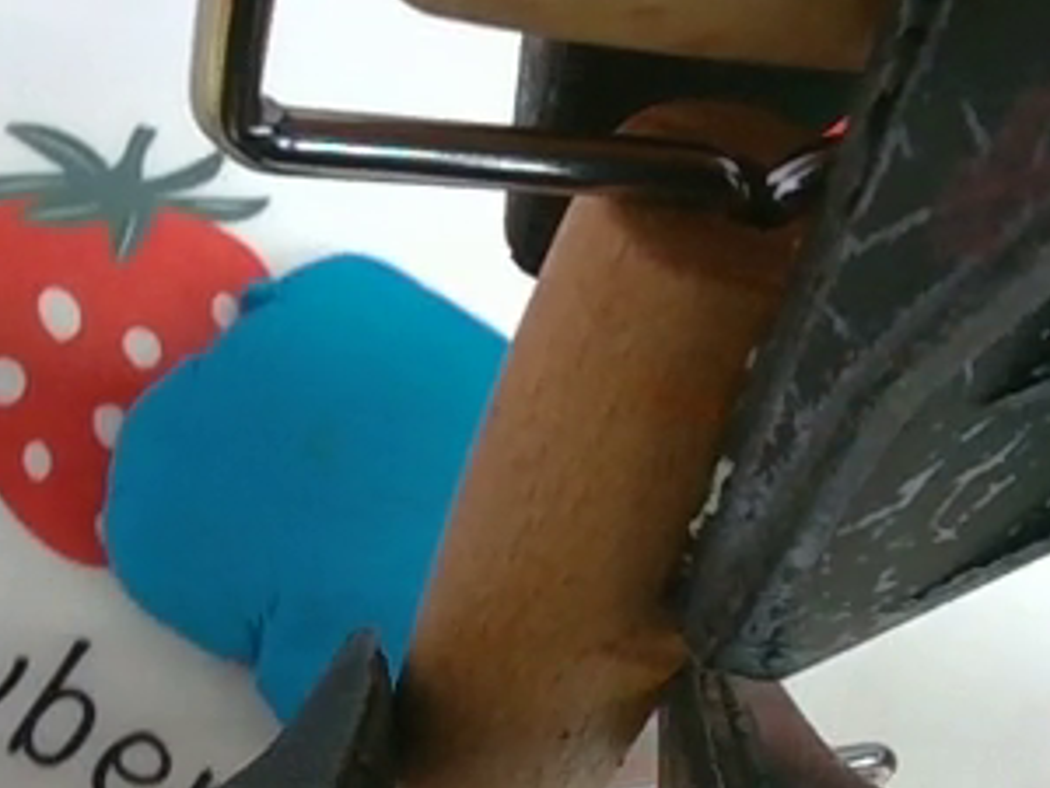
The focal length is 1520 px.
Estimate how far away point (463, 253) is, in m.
0.23
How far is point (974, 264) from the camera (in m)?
0.07
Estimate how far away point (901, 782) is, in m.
0.23
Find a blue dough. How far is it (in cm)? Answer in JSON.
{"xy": [285, 467], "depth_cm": 21.2}
